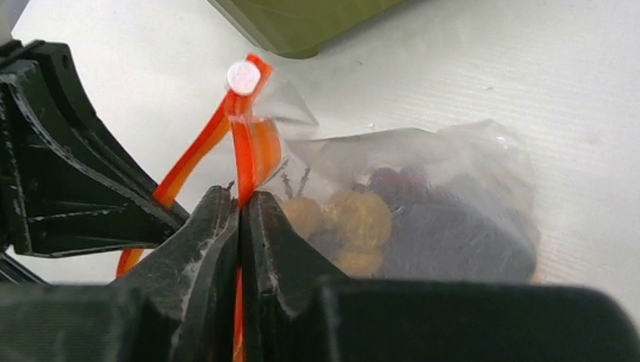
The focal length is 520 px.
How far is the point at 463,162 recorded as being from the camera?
1.291 ft

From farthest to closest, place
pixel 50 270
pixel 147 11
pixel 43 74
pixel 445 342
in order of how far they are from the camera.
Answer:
1. pixel 147 11
2. pixel 50 270
3. pixel 43 74
4. pixel 445 342

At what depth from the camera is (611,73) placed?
1.254 feet

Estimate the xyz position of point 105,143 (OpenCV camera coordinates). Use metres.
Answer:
(-0.109, -0.019, 0.249)

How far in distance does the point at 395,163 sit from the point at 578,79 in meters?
0.141

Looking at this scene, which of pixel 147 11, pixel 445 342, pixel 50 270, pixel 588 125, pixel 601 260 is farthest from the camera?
pixel 147 11

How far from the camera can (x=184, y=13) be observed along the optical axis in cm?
54.3

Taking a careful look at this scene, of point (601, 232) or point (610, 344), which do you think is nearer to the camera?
point (610, 344)

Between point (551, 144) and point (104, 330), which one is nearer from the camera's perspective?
point (104, 330)

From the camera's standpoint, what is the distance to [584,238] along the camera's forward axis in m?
0.359

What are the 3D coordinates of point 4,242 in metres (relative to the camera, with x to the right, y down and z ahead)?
(-0.156, 0.031, 0.238)

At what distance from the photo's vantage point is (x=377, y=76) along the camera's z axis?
1.447ft

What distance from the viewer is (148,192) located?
0.255 metres

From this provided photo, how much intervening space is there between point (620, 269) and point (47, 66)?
0.352 metres

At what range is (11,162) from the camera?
0.218 meters

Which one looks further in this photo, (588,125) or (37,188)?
(588,125)

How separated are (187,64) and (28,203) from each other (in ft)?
1.036

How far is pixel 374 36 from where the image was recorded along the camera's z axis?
0.455 metres

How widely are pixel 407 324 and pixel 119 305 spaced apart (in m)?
0.021

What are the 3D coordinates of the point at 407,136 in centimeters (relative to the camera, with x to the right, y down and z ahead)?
(6.6, -3.6, 41.2)

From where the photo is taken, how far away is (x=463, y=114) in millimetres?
408

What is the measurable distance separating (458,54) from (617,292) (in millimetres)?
199

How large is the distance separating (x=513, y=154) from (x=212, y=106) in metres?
0.267
